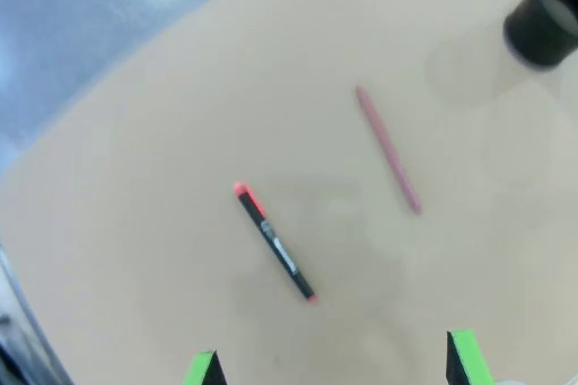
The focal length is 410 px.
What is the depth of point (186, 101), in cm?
40.5
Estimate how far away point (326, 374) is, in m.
0.405
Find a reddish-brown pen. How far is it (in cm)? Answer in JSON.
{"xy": [390, 149], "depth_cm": 39.8}
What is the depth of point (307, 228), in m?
0.403
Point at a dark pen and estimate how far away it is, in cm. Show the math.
Location: (273, 242)
Edges: (236, 183), (313, 298)
Size in the image = √((313 − 236)² + (298 − 183)²) = 138 px
Actual size ≈ 13.7 cm
Depth = focal length × actual size ÷ size in the image = 410 × 13.7 ÷ 138 = 40.7 cm
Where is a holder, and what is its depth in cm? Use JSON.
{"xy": [554, 17], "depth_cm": 30.0}
